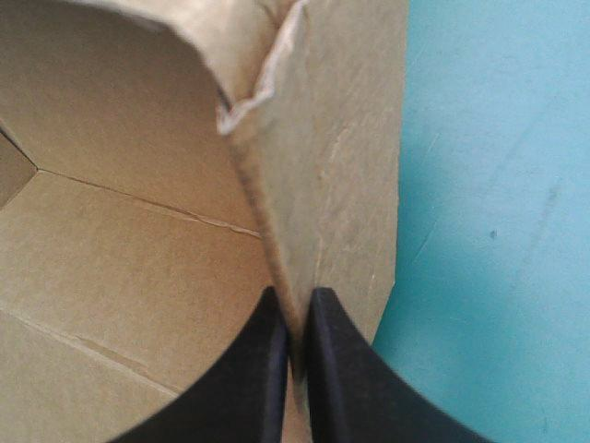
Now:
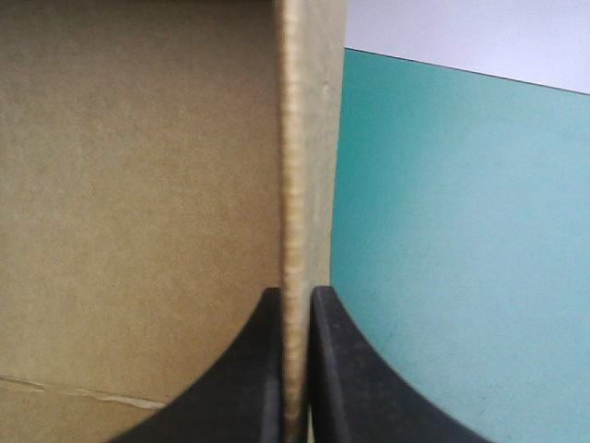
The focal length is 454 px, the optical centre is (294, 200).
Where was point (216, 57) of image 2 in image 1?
out of view
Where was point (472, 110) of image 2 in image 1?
out of view
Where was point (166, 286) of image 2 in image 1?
out of view
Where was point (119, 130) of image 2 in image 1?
out of view
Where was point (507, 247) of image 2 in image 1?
out of view
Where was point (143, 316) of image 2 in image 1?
out of view
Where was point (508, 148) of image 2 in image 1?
out of view
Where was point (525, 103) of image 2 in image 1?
out of view
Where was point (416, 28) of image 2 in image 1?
out of view
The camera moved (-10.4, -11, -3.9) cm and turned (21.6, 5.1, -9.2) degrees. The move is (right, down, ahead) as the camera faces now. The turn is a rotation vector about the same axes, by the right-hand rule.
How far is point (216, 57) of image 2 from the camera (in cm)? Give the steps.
In image 1: out of view, so can't triangulate
Depth ≈ 17.0 cm
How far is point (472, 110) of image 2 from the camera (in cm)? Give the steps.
In image 1: out of view, so can't triangulate
Depth ≈ 48.1 cm
